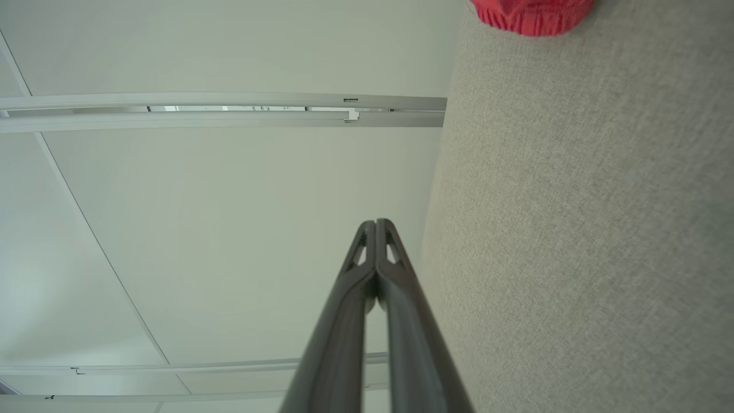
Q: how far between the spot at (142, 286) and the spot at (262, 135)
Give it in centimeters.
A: 63 centimeters.
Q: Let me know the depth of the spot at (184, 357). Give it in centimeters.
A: 103 centimeters.
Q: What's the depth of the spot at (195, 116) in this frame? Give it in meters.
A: 0.62 meters.
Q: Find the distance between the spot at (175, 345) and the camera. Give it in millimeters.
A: 990 millimeters.
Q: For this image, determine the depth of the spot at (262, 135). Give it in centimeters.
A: 67 centimeters.
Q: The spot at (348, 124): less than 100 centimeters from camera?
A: Yes.
